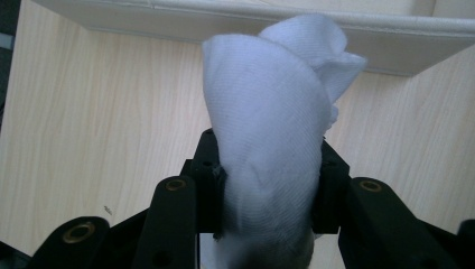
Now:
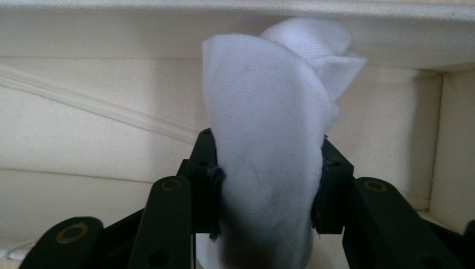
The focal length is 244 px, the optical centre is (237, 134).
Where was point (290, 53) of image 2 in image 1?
moved
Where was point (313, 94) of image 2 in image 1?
moved
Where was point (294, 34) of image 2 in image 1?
moved
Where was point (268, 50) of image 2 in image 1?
moved
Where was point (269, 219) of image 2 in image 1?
moved
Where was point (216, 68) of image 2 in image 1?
moved
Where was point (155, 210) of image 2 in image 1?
on the gripper
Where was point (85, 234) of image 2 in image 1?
on the gripper
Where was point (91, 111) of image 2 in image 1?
out of view
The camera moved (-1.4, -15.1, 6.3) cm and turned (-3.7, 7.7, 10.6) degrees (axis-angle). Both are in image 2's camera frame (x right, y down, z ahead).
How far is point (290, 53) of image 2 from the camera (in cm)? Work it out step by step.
Match in image 1: it moved, so can't triangulate
Depth ≈ 7.9 cm
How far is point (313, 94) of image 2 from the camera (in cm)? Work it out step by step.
Match in image 1: it moved, so can't triangulate
Depth ≈ 8.0 cm
